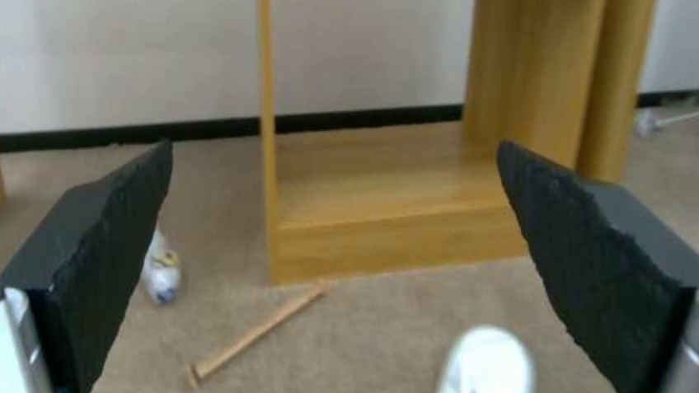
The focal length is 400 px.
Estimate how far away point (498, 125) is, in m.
0.932
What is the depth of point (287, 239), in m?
0.707
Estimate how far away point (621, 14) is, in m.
0.675
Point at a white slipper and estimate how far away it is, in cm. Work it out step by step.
Pixel: (485, 371)
Edge pixels: (440, 371), (535, 371)
Size in the image = 535 - 440 = 95 px
True size ~ 13.2 cm
Depth = focal length * true size / size in the image = 400 * 13.2 / 95 = 55.6 cm
